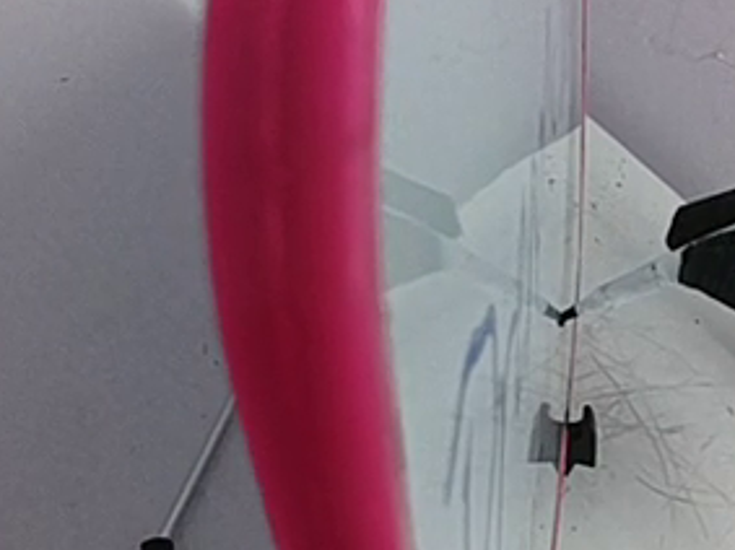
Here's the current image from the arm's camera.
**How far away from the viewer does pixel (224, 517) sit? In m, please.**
0.323 meters

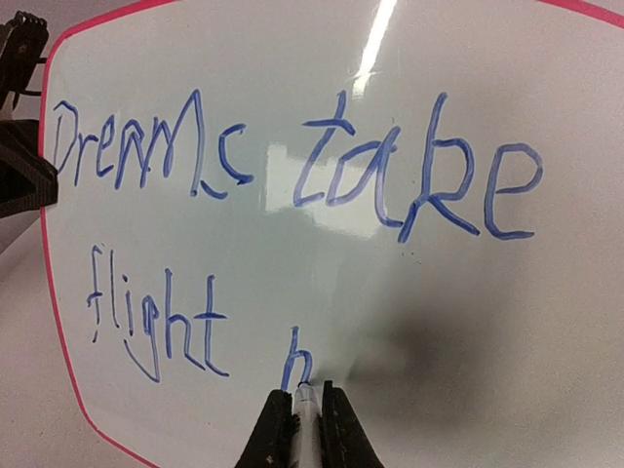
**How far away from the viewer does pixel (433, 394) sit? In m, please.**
0.118 meters

